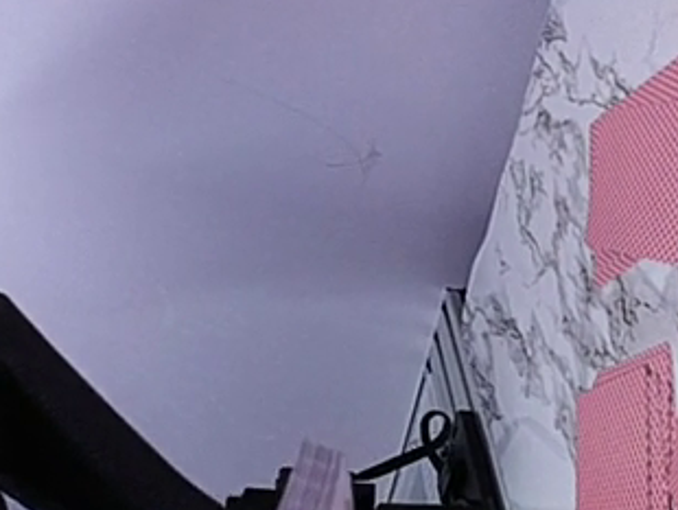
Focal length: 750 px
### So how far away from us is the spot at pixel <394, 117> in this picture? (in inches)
20.2 inches.

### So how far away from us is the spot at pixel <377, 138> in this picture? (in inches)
20.6 inches.

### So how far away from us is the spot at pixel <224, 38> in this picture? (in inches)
18.9 inches.

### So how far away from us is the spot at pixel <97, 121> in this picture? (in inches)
20.0 inches.

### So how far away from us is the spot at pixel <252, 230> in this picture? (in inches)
22.1 inches.

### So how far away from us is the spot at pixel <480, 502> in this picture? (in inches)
16.8 inches.

